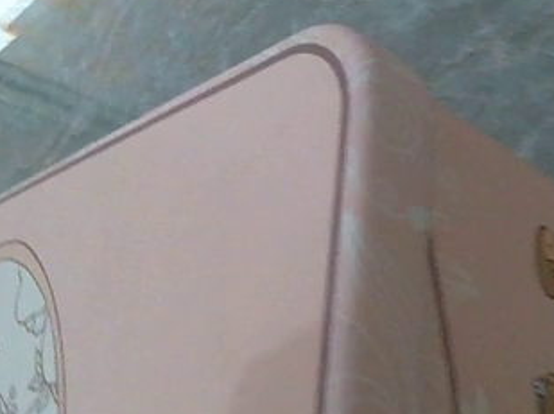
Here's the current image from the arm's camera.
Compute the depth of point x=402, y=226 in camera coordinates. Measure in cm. Approximately 8.8cm.
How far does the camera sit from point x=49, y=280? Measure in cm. About 14.7cm from the camera.
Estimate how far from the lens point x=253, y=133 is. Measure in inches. 4.2in or so.
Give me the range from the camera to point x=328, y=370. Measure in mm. Around 79mm.
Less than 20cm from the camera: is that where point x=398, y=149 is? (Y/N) Y
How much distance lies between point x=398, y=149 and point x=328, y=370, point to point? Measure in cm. That's roughly 3.1cm.
